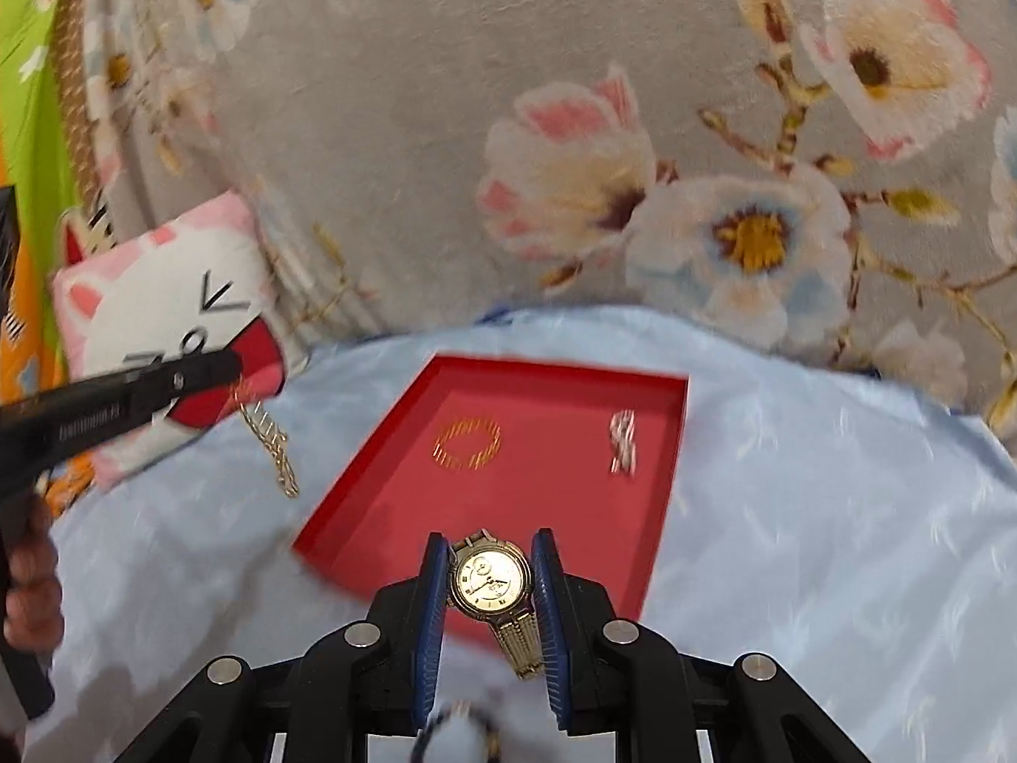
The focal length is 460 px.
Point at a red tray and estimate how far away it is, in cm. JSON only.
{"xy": [547, 476], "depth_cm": 37.1}
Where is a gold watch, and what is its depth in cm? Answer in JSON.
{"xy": [490, 569], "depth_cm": 11.4}
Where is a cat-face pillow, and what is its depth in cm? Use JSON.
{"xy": [190, 286], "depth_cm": 49.4}
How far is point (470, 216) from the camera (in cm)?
42.8
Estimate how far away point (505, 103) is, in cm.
31.5
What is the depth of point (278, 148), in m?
0.430
